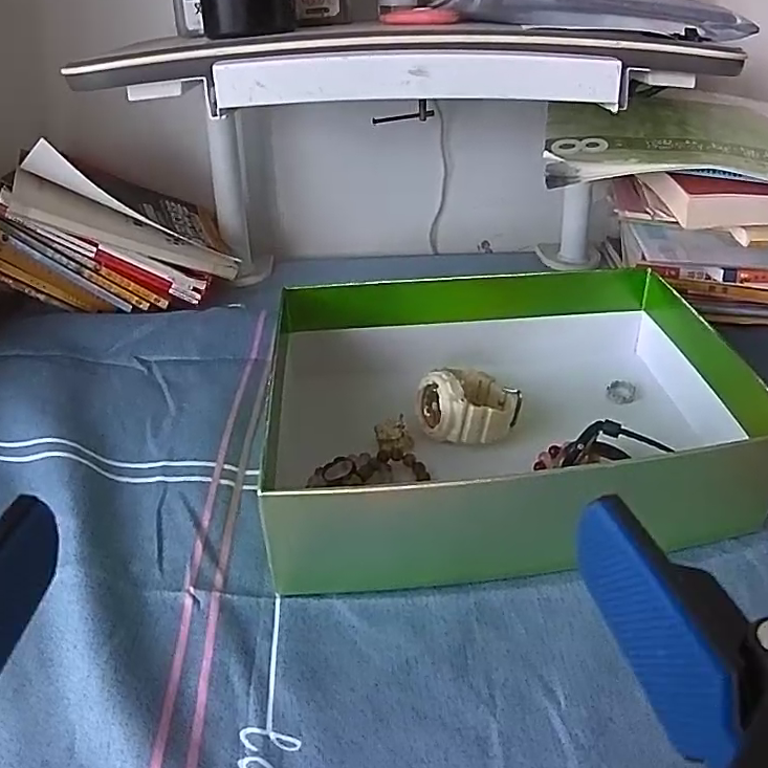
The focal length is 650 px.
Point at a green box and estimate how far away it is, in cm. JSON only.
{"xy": [513, 531], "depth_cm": 27.4}
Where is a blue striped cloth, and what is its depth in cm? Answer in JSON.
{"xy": [65, 699], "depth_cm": 24.2}
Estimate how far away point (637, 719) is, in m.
0.211
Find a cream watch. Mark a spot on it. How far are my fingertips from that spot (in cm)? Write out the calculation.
Where the fingertips would meet: at (313, 484), depth ≈ 13.1 cm
Cream watch: at (462, 404), depth ≈ 36.9 cm
Forward = object depth − fingertip depth = 36.9 − 13.1 = 23.8 cm
Right of the fingertips ≈ 8.7 cm
Down from the fingertips ≈ 1.7 cm
Straight-line distance = √(forward² + right² + down²) = √(23.8² + 8.7² + 1.7²) = 25.4 cm
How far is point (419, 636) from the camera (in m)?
0.271
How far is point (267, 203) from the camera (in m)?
0.690
